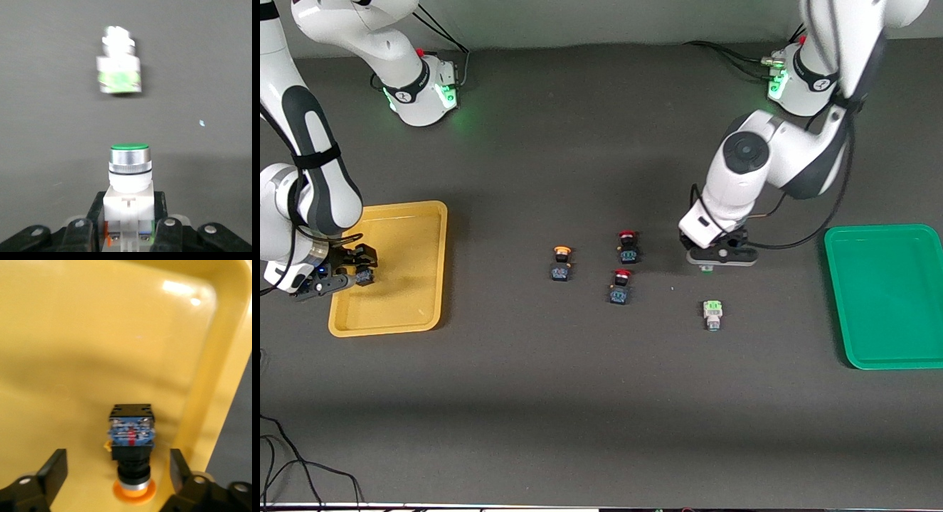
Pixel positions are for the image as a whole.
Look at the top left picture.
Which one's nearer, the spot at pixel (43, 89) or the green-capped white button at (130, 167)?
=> green-capped white button at (130, 167)
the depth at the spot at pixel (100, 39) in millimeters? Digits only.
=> 264
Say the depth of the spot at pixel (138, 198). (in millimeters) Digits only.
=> 140
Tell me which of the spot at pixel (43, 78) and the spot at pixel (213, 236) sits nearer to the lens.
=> spot at pixel (213, 236)
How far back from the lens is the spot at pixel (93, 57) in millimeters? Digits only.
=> 266
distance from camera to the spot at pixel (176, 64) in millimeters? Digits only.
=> 259
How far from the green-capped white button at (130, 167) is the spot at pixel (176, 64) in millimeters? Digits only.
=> 156
